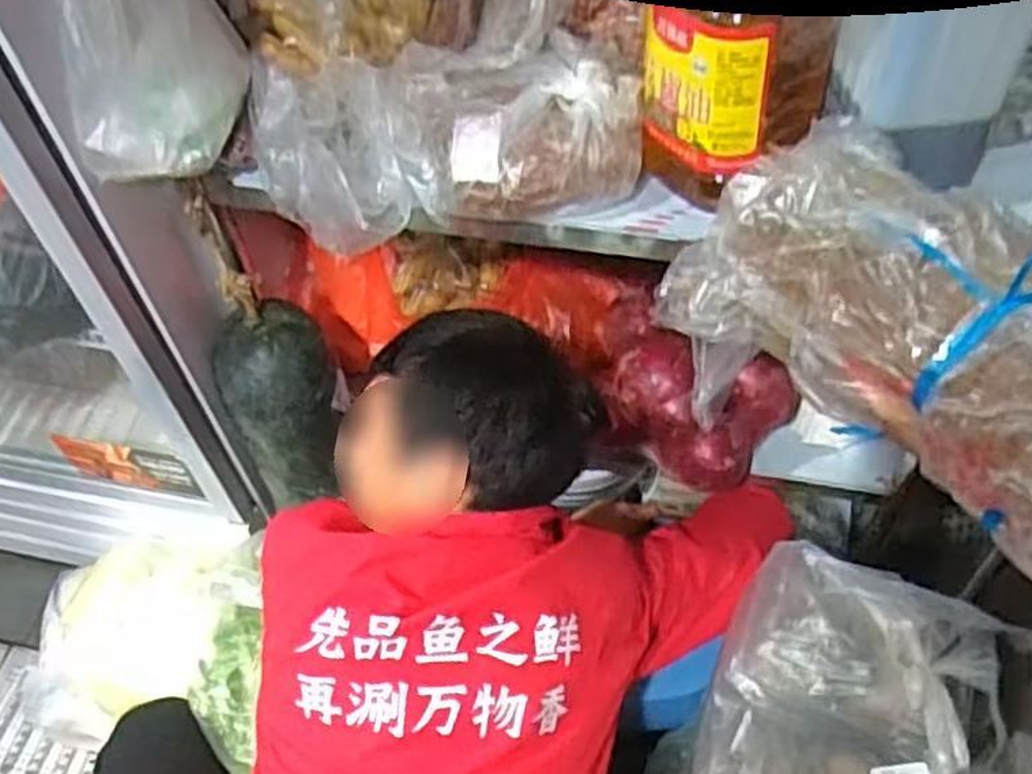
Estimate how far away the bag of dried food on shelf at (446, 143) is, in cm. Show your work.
Edges: (254, 158), (640, 128)
Physical span ≈ 38.3 cm
Span in the image = √((640 - 254)² + (158 - 128)²) = 387 px
Focal length ≈ 910 px
Distance from the camera = focal length × physical span / span in the image = 910 × 38.3 / 387 = 90.1 cm
